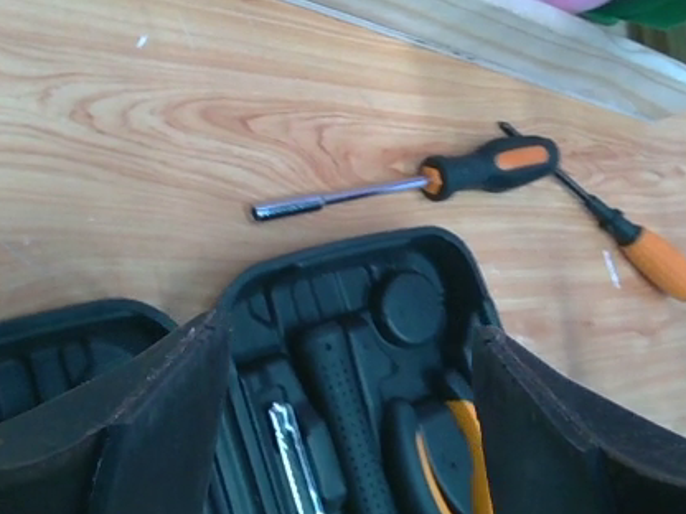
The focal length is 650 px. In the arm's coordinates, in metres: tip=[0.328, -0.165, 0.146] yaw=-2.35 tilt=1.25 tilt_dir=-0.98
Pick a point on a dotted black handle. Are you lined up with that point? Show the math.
Dotted black handle: at (325, 355)
Where the gripper would land if lowered straight down: (176, 386)
Error right in the picture: about 0.058 m
Error up in the picture: about 0.017 m
Picture right, in the arm's axes = (cos(yaw), sin(yaw)) = (cos(-2.35), sin(-2.35)) = (-0.703, -0.711)
Picture up, in the arm's axes = (-sin(yaw), cos(yaw)) = (0.711, -0.703)
Move = error right * picture right + error up * picture up = 0.058 * (-0.703, -0.711) + 0.017 * (0.711, -0.703) = (-0.029, -0.053) m
New position = tip + move = (0.328, -0.165) + (-0.029, -0.053) = (0.299, -0.218) m
Length of the move = sqrt((-0.029)^2 + (-0.053)^2) = 0.060 m
Lined up (within 0.02 m)? 0.060 >= 0.02, so no
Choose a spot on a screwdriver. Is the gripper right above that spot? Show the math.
Screwdriver: at (512, 160)
Where the gripper would land if lowered straight down: (176, 386)
Error right in the picture: about 0.163 m
Error up in the picture: about 0.134 m
Picture right, in the arm's axes = (cos(yaw), sin(yaw)) = (cos(-2.35), sin(-2.35)) = (-0.703, -0.711)
Picture up, in the arm's axes = (-sin(yaw), cos(yaw)) = (0.711, -0.703)
Move = error right * picture right + error up * picture up = 0.163 * (-0.703, -0.711) + 0.134 * (0.711, -0.703) = (-0.019, -0.210) m
New position = tip + move = (0.328, -0.165) + (-0.019, -0.210) = (0.309, -0.375) m
Length of the move = sqrt((-0.019)^2 + (-0.210)^2) = 0.211 m
Lined up (within 0.02 m)? 0.211 >= 0.02, so no
